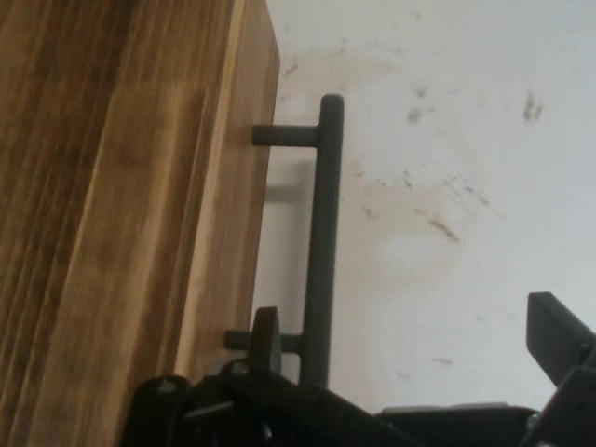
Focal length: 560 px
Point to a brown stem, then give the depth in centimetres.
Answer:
Not in the image.
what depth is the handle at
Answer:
~30.8 cm.
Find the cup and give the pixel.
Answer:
Can't see any cup.
